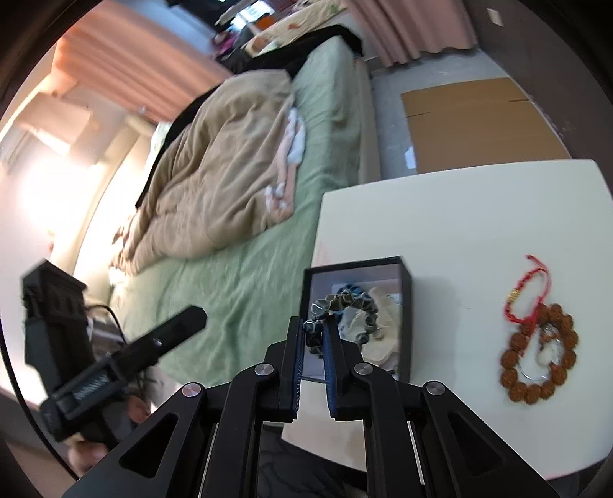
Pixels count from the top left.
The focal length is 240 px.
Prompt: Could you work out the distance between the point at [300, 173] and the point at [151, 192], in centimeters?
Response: Roughly 68.1 centimeters.

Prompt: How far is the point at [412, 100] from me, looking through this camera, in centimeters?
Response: 90.7 centimeters.

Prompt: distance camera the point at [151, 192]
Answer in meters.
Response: Roughly 0.738 meters.

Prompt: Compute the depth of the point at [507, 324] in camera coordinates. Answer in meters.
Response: Its depth is about 0.161 meters.

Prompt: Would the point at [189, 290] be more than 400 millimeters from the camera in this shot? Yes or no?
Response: yes

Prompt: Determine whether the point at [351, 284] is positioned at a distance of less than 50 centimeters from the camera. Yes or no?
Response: yes

